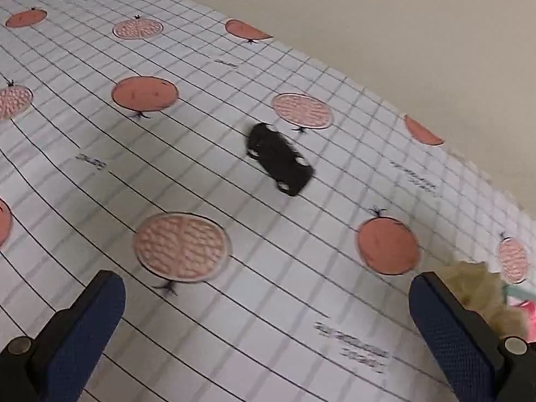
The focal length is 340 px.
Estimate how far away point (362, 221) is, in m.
0.288
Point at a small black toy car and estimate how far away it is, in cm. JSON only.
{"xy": [277, 158], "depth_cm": 28.0}
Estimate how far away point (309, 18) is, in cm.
40.6
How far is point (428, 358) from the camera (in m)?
0.220
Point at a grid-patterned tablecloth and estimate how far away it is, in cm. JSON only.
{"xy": [212, 140], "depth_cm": 30.0}
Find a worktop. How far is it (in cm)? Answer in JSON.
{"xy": [58, 140], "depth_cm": 25.3}
